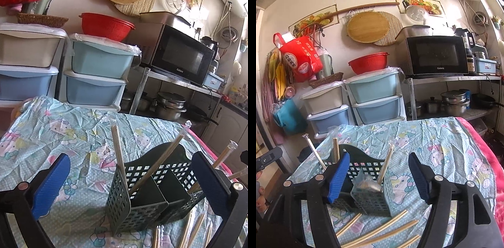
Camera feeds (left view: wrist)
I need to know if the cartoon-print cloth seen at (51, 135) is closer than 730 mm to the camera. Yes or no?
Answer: yes
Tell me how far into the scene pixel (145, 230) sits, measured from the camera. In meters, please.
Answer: That's 0.234 m.
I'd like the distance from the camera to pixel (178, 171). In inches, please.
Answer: Maybe 11.1 in.
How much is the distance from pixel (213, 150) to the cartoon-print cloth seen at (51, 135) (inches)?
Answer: Estimated: 67.4 in.
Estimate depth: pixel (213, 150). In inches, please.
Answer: About 60.0 in.
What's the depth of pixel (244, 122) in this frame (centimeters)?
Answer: Somewhere near 119.2 cm.
